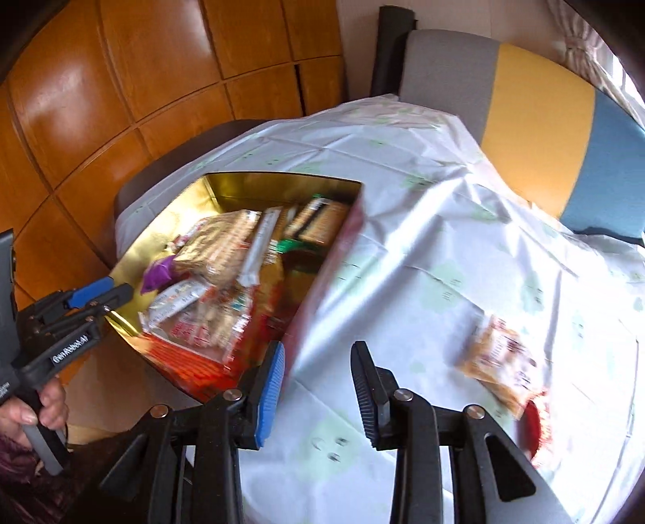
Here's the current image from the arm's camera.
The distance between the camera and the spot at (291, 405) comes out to 0.19 m.
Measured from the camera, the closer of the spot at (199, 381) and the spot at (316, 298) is the spot at (199, 381).
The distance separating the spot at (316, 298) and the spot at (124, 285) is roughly 0.18 m.
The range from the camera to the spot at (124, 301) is 0.17 m.
